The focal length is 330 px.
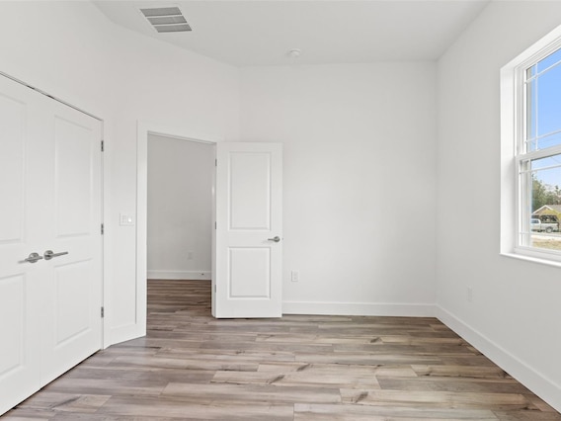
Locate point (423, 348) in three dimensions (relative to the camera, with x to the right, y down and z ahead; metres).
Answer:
(1.26, 1.22, 2.90)

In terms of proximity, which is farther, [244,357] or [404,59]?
[404,59]

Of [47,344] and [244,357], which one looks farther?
[244,357]

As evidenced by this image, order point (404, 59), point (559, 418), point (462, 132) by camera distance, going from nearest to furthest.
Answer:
point (559, 418)
point (462, 132)
point (404, 59)

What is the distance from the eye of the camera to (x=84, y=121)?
2.69 m

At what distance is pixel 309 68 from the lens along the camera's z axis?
3990mm

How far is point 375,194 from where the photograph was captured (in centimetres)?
391

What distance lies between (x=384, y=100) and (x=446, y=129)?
31.3 inches

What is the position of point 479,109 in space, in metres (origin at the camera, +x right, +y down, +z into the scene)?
(1.77, -0.90, 2.91)

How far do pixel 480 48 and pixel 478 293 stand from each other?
216 centimetres

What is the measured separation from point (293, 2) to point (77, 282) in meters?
2.89

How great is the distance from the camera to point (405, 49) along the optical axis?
358 cm

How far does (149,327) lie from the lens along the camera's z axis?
3458mm

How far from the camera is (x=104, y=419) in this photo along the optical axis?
190 centimetres

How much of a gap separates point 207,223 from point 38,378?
399cm

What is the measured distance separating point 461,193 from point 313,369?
219 cm

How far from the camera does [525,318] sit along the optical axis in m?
2.28

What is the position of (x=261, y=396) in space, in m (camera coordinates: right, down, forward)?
(-0.12, 1.20, 2.12)

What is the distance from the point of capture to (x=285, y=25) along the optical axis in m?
3.12

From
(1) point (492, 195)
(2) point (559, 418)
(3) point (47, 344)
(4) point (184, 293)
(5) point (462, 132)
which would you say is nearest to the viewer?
(2) point (559, 418)

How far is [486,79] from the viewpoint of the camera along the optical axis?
110 inches

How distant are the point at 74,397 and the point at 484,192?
3453 mm
